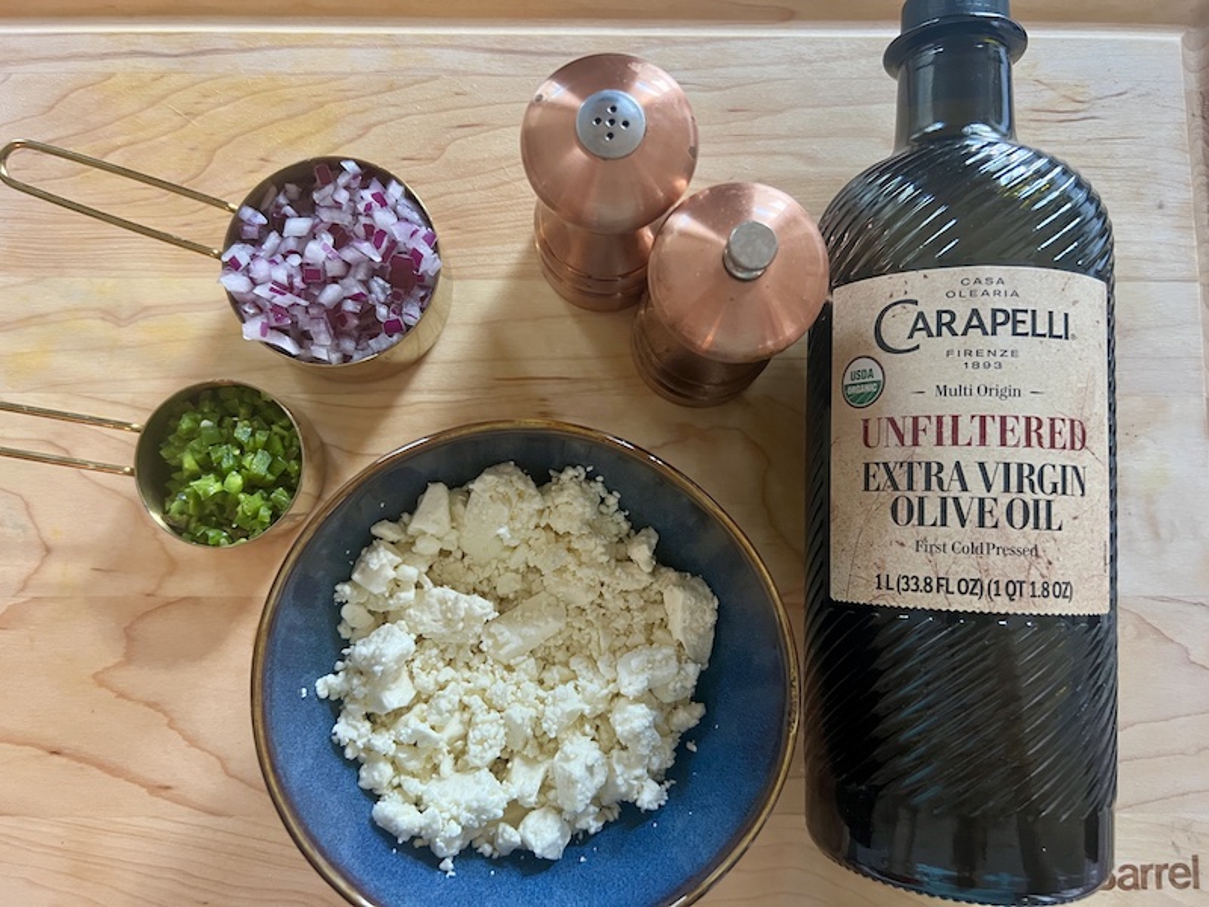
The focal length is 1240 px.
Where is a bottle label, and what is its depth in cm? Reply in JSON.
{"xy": [970, 440], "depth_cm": 33.5}
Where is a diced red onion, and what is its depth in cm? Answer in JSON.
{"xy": [333, 265], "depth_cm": 38.4}
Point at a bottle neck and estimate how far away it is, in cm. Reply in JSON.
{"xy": [955, 91], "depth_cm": 35.3}
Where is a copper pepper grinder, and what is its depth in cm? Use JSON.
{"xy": [605, 174], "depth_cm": 32.5}
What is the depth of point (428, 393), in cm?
41.0
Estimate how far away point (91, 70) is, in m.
0.424
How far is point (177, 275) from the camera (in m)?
0.418
